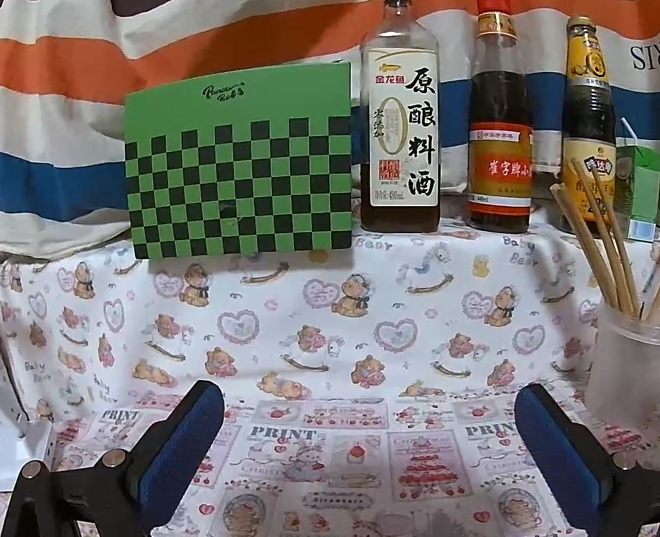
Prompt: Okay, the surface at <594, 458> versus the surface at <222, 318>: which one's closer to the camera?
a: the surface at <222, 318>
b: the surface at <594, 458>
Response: b

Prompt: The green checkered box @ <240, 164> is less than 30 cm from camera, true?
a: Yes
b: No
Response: a

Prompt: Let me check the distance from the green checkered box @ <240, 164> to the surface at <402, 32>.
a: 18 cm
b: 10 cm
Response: a

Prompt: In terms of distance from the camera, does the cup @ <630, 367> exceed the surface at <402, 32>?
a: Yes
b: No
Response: b

